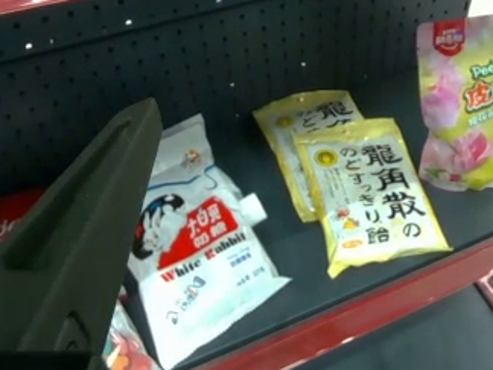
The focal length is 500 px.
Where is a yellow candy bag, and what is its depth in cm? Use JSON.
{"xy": [375, 210], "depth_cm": 54.2}
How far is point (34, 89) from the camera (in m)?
0.529
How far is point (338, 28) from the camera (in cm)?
64.8
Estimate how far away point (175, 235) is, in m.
0.498
